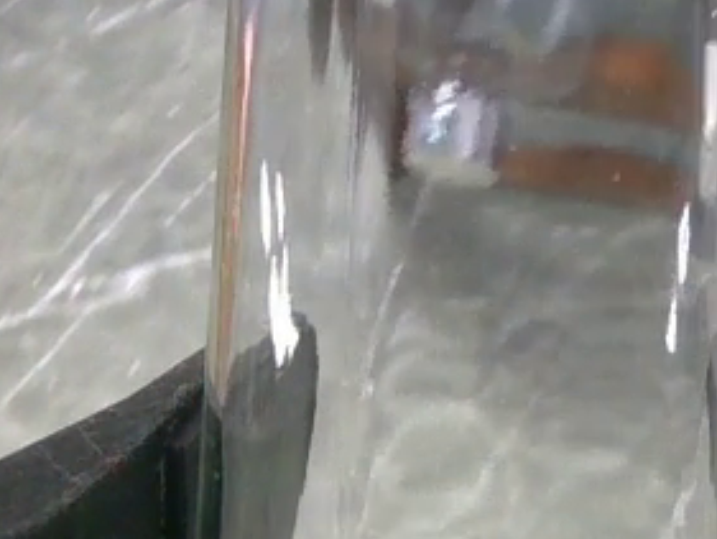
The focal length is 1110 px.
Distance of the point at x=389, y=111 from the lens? 11.9 centimeters.
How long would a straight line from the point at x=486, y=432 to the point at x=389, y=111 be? 3.5 centimeters.
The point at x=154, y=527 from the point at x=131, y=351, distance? 44.4 centimeters.
